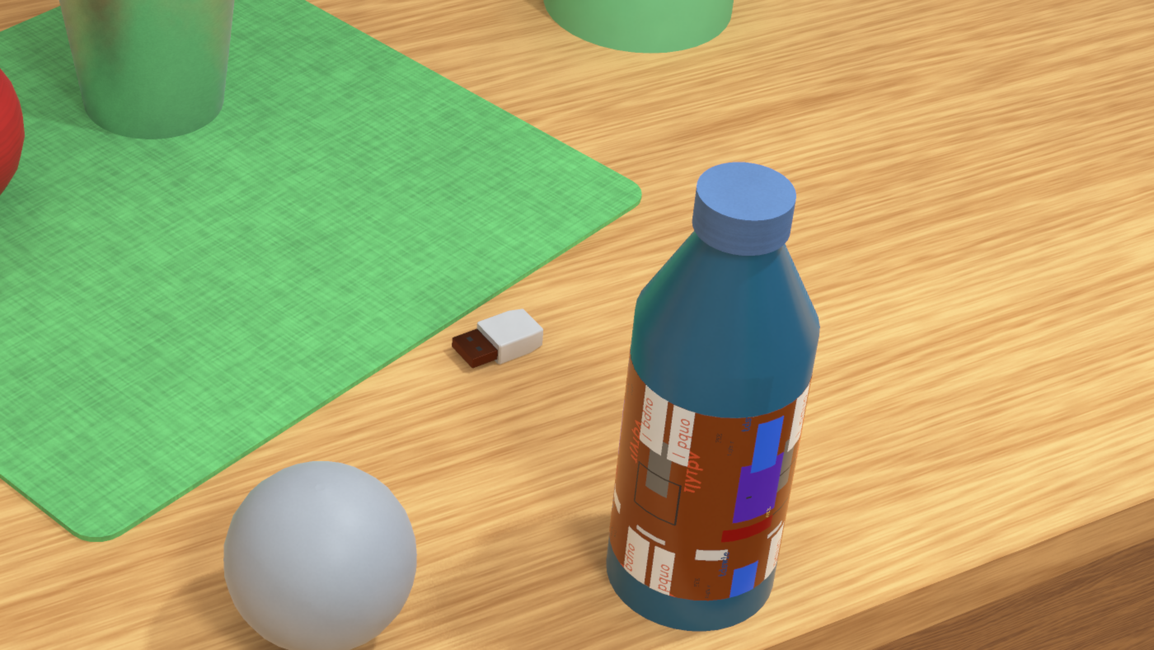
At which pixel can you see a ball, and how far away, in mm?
[320, 557], 657 mm

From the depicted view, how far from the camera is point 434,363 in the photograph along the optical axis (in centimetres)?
81.5

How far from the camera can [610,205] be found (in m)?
0.899

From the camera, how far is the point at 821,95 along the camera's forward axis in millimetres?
982

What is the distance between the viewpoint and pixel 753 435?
0.663 metres

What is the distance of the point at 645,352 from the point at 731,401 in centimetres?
3.1

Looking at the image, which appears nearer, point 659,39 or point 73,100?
point 73,100

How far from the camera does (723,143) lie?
94.5 centimetres

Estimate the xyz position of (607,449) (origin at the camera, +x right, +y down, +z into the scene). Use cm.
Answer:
(1.1, 4.6, 78.4)

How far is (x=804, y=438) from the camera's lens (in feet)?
2.614

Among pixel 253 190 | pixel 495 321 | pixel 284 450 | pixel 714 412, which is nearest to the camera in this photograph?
pixel 714 412

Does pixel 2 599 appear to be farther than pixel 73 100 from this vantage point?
No

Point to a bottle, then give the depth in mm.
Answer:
(714, 410), 655 mm

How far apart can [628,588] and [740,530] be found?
51mm

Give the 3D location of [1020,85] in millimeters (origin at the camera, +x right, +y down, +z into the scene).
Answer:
(208, -112, 1001)

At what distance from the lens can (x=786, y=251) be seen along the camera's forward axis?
65.1 cm

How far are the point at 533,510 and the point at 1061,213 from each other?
0.302 meters

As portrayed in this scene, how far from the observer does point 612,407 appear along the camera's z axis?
0.802 metres

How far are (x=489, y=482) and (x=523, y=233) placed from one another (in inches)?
5.79
